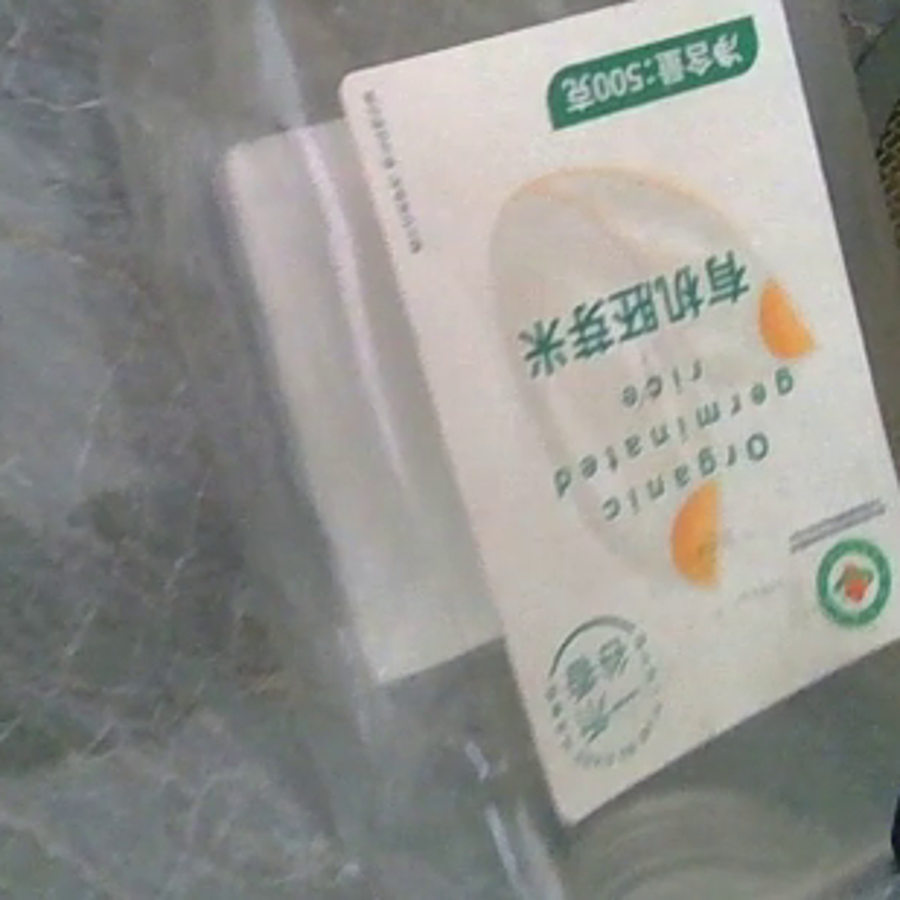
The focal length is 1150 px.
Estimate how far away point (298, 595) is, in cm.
17.2
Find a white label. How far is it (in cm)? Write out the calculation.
Position in the image: (613, 249)
Opposite edges: (554, 24), (734, 724)
Apparent span = √((734 - 554)² + (724 - 24)²) = 723 px
Real span ≈ 8.5 cm
Depth = focal length × real span / apparent span = 1150 × 8.5 / 723 = 13.5 cm
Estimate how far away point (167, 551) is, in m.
0.166
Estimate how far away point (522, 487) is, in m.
0.128
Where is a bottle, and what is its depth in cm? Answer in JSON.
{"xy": [502, 187], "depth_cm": 12.7}
